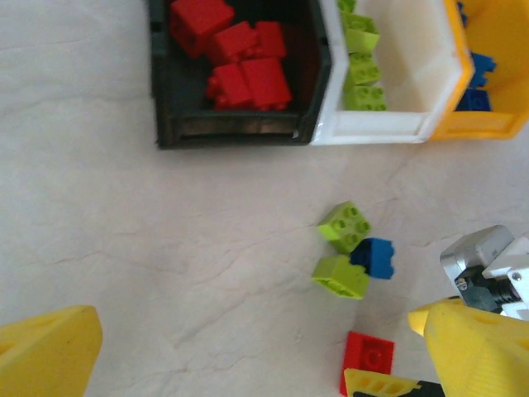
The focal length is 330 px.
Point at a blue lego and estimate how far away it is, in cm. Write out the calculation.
Position in the image: (374, 252)
Endpoints: (371, 238), (371, 276)
Apparent span = 276 - 238 = 38 px
Real span ≈ 3.0 cm
Depth = focal length × real span / apparent span = 330 × 3.0 / 38 = 26.1 cm
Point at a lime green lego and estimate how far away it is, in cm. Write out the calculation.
Position in the image: (345, 279)
Endpoints: (319, 261), (366, 290)
Apparent span = √((366 - 319)² + (290 - 261)²) = 55 px
Real span ≈ 4.2 cm
Depth = focal length × real span / apparent span = 330 × 4.2 / 55 = 25.2 cm
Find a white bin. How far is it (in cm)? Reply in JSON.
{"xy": [416, 51], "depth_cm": 28.9}
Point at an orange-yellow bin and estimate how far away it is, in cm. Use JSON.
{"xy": [497, 32], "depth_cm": 33.6}
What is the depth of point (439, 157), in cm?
34.3
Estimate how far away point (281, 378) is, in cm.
24.7
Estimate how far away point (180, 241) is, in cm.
24.5
